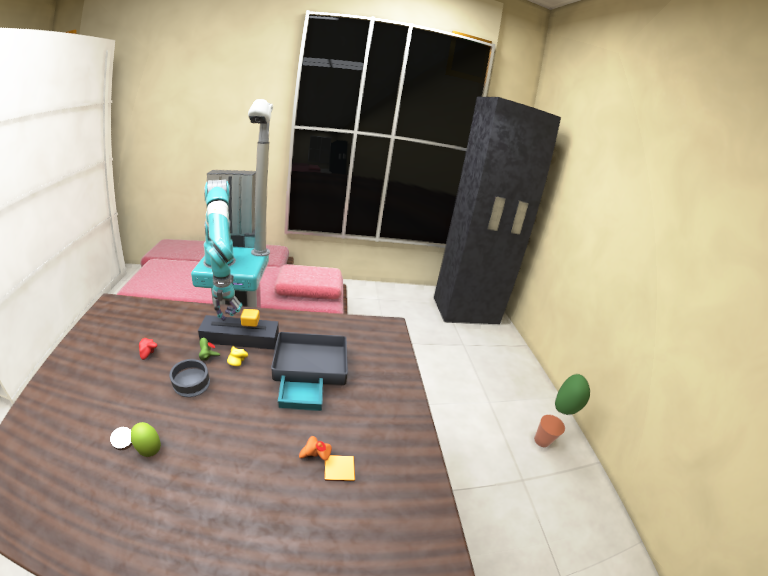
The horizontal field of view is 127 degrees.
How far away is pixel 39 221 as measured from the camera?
1.433 meters

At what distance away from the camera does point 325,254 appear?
3108 mm

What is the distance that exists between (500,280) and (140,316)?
2473 mm

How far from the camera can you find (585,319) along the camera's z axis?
203.2cm

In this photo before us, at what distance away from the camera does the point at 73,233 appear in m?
1.833

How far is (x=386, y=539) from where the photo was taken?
23.28 inches

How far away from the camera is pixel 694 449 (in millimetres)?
1042

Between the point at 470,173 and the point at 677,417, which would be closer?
the point at 677,417

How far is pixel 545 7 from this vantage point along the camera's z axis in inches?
85.23

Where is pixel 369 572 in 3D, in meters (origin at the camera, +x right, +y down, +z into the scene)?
(-0.028, 0.557, 0.520)

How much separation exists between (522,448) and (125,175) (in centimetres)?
380.0

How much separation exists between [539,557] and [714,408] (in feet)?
3.471

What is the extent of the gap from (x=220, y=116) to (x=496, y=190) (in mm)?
2248

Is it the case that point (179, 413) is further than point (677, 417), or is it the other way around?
point (677, 417)

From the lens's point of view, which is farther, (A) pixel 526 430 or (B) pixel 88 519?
(A) pixel 526 430

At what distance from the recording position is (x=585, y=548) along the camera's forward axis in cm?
117.3

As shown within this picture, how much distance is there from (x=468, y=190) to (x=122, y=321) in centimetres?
233.2

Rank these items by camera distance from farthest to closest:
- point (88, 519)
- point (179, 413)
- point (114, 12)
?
point (114, 12)
point (179, 413)
point (88, 519)

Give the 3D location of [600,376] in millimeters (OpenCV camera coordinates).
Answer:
(1346, 550, 1823)

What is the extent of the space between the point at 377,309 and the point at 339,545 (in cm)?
233.6

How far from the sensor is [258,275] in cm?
138.9

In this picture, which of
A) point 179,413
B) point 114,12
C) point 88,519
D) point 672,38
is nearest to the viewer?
point 88,519

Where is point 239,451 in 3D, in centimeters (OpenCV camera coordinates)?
(-34.7, 39.2, 72.1)
